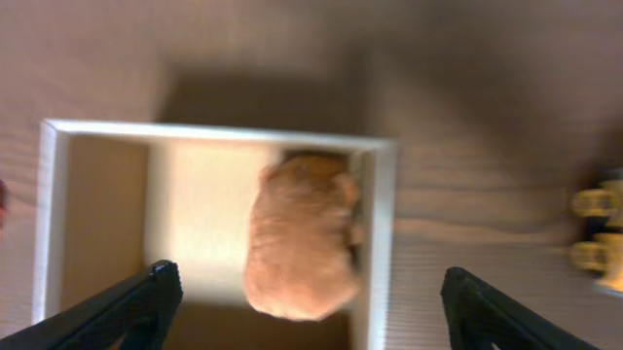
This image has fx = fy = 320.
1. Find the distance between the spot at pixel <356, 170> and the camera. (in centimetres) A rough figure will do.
~28 cm
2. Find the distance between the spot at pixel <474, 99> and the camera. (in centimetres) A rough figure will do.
~28 cm
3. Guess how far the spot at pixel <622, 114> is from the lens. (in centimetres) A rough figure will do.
~28 cm
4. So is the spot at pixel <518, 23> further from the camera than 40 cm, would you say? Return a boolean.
false
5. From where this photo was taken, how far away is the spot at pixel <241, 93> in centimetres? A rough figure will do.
~28 cm
